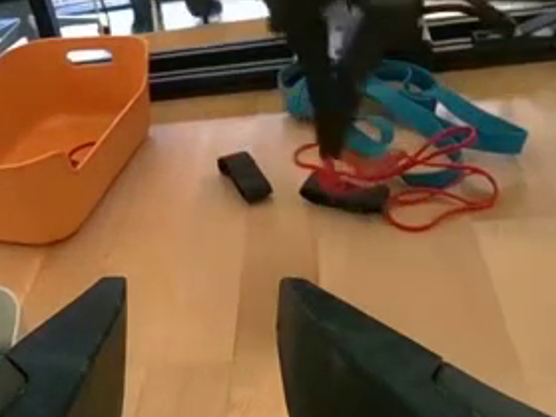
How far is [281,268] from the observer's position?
15.82 inches

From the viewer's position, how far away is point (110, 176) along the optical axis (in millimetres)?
478

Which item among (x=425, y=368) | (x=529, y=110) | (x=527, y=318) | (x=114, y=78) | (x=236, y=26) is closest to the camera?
(x=425, y=368)

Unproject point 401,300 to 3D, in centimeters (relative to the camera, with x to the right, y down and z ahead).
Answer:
(6.5, 5.0, 37.4)

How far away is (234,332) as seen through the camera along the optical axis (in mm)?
363

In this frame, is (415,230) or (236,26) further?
(236,26)

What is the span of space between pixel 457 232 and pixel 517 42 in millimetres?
227

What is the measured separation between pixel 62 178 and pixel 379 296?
0.21 metres

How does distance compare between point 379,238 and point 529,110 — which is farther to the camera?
point 529,110

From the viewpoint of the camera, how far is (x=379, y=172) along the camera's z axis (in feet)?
1.51

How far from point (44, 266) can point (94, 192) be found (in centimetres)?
6.6

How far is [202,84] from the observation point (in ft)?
1.93

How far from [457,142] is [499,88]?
0.10m

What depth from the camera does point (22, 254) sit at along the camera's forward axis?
17.09 inches

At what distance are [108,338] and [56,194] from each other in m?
0.36

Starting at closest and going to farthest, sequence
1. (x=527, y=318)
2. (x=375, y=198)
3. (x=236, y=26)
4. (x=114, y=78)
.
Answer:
1. (x=527, y=318)
2. (x=375, y=198)
3. (x=114, y=78)
4. (x=236, y=26)

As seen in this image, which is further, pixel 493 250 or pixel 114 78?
pixel 114 78

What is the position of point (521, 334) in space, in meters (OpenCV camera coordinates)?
(0.117, 0.062, 0.350)

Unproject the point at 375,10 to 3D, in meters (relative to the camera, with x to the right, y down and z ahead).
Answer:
(0.043, -0.091, 0.310)

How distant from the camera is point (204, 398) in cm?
33.0

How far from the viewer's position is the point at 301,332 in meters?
0.10

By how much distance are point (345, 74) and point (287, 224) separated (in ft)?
0.44

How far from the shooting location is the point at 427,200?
1.443 ft
